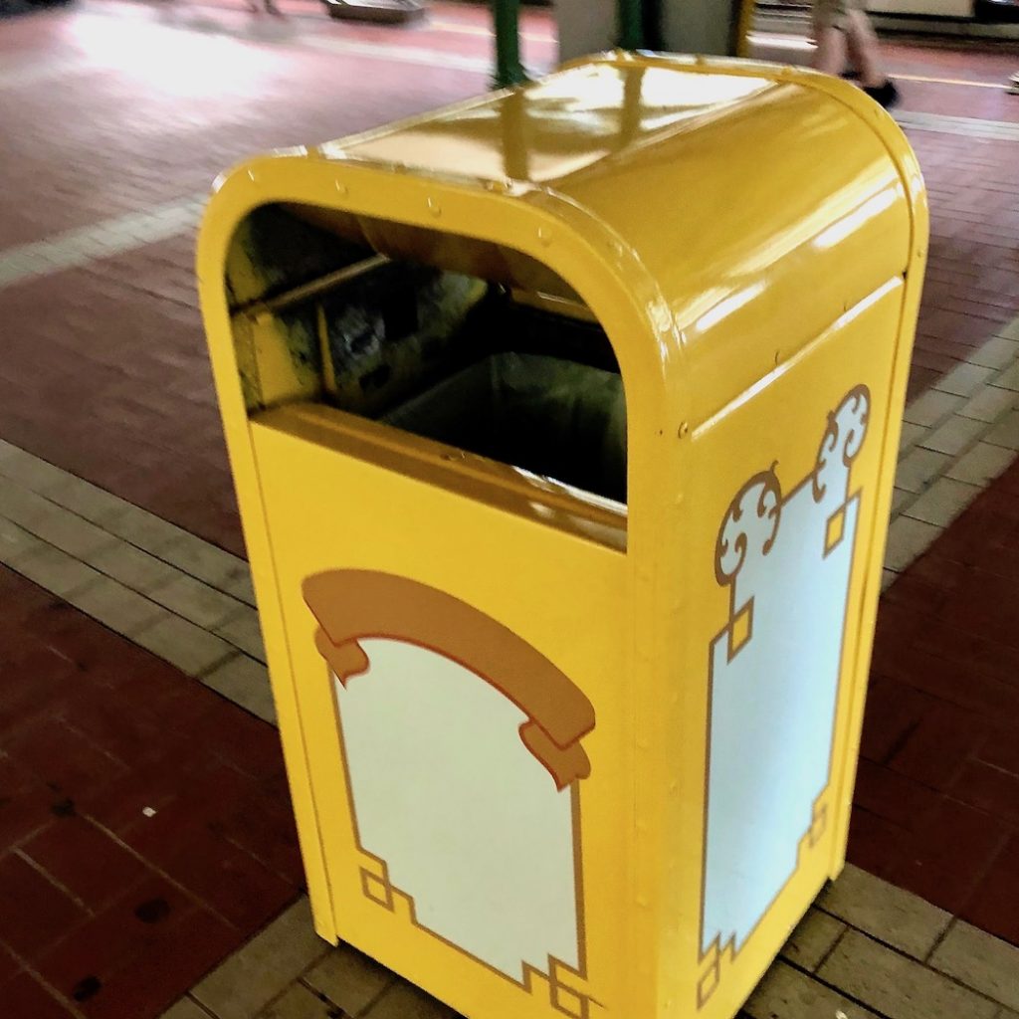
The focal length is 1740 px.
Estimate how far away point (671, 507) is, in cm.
128.5
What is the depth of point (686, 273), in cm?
126.9
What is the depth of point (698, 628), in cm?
136.3
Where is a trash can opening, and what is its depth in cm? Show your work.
Pixel: (428, 340)
Opposite edges: (229, 261), (624, 420)
Size in pixels = √((624 - 229)² + (420 - 261)²) = 426 px
True size ≈ 39.0 cm
Distance = focal length · true size / size in pixels = 1740 · 39.0 / 426 = 159.3 cm
